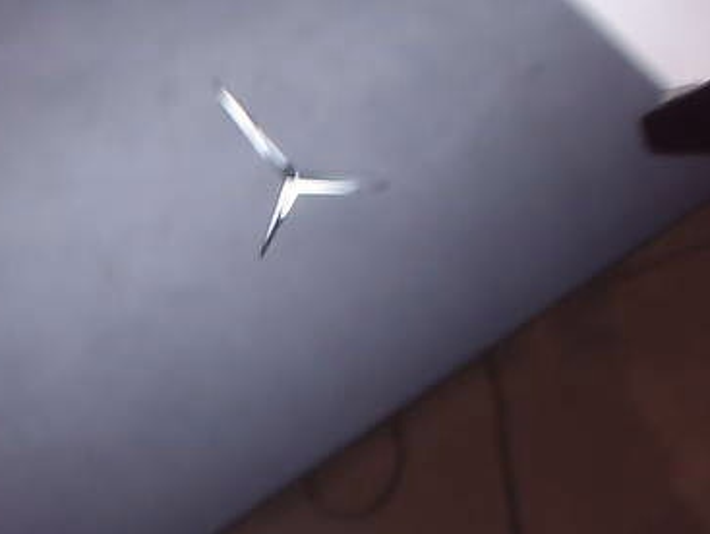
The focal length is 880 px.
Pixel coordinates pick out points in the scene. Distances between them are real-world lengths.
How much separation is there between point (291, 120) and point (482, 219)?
8.7 cm

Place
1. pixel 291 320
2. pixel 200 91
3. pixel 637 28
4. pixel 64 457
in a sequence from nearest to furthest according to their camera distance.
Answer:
pixel 64 457
pixel 291 320
pixel 200 91
pixel 637 28

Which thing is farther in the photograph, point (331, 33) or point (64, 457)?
point (331, 33)

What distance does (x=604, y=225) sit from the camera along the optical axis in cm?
36.6

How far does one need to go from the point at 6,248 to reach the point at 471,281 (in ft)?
0.559

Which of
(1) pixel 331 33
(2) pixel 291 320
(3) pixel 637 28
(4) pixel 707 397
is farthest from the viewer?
(4) pixel 707 397

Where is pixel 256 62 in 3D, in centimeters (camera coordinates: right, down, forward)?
(-4.2, -8.6, 36.9)

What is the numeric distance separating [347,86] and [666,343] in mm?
1044

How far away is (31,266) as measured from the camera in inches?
11.84

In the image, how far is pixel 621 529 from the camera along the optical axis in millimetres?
1141

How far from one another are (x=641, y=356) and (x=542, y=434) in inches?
8.14

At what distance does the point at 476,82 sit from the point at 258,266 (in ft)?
0.458

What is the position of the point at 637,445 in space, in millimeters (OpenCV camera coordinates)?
(377, 240, 1205)

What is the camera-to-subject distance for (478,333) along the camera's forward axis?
32.6cm

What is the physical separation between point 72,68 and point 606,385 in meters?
1.032

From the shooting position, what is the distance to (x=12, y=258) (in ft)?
0.987

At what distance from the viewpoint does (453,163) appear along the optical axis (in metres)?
0.365

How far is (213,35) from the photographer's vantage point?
14.64 inches

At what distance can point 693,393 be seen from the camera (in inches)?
49.82

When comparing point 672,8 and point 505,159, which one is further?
point 672,8

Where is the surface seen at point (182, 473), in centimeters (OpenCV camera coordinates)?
(-5.5, 6.6, 27.7)

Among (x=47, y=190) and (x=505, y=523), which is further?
(x=505, y=523)

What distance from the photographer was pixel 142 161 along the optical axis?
33.2 cm
